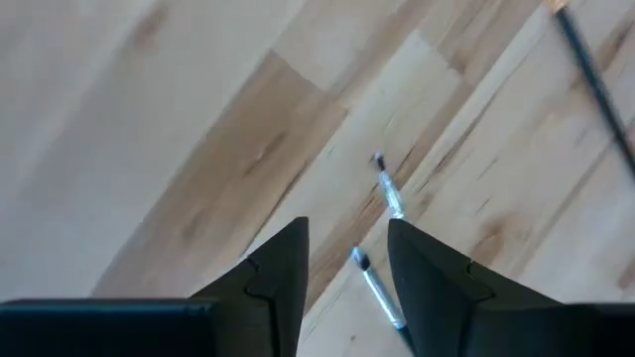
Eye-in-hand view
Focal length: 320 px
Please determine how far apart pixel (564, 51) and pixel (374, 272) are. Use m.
Around 0.151 m.
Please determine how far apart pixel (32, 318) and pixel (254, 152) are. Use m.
Around 0.108 m.
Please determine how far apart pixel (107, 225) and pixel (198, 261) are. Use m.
Around 0.039 m.
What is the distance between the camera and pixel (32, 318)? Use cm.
Around 3.4 cm.
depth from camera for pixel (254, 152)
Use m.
Around 0.138 m.
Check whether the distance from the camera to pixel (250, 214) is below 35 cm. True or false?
True.
